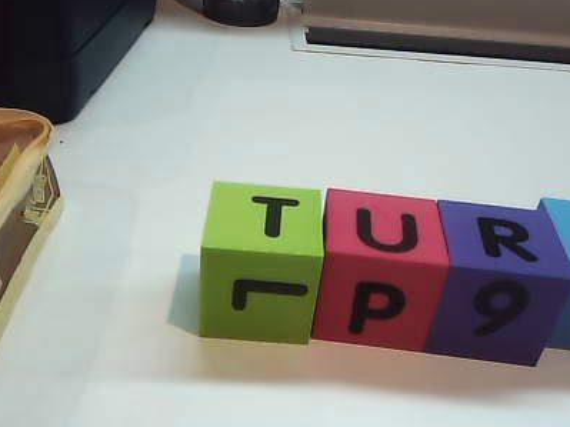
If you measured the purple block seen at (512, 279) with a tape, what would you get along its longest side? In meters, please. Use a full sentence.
Measured along its longest side, the purple block seen at (512, 279) is about 0.069 meters.
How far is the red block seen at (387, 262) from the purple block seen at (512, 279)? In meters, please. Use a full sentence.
The distance of the red block seen at (387, 262) from the purple block seen at (512, 279) is about 0.050 meters.
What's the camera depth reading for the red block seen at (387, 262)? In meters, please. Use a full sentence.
The z-distance from the camera to the red block seen at (387, 262) is 0.258 meters.
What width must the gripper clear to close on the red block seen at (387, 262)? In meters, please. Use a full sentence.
The width across the red block seen at (387, 262) works out to 0.049 meters.
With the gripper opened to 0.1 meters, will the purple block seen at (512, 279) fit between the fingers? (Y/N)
Y
